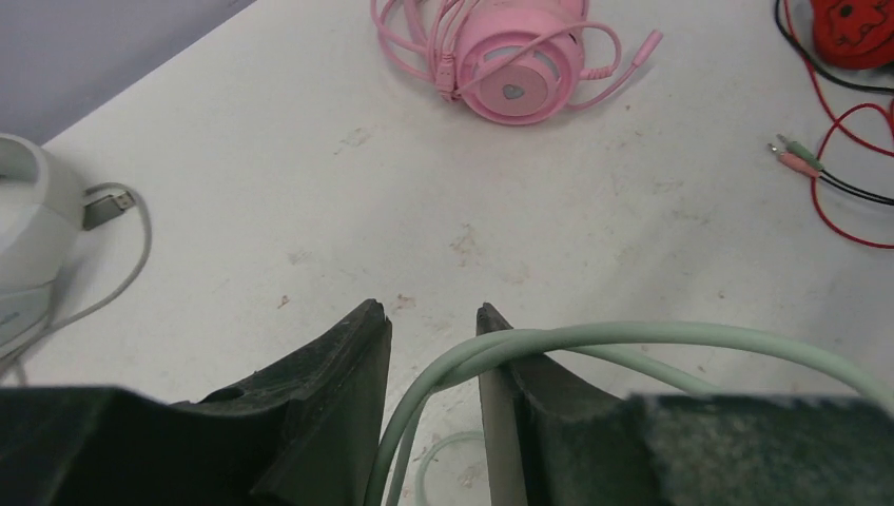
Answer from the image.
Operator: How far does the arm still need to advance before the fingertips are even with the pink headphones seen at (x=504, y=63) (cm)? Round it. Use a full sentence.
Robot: Looking down the gripper's axis, the fingertips are behind the pink headphones seen at (x=504, y=63) by 24 centimetres.
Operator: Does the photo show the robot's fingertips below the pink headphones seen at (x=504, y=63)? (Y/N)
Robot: Y.
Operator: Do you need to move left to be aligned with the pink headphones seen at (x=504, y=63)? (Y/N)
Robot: N
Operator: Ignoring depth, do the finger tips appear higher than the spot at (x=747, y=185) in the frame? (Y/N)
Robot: N.
